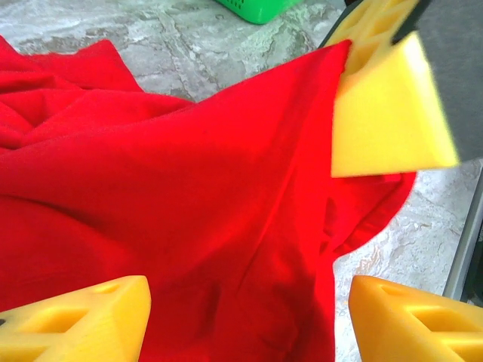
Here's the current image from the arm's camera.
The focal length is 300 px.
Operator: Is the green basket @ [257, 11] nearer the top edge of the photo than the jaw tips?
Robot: Yes.
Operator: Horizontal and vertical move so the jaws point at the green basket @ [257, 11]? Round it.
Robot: In the plane at right angles to the fingers, the tool must move to align with the green basket by 0 inches to the right and 4 inches up.
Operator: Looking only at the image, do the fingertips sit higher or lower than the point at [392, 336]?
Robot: In the image, the fingertips appear higher than the point at [392, 336].
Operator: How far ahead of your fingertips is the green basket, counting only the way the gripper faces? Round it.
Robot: For the fingertips to be even with the green basket, the arm must advance 16 inches.
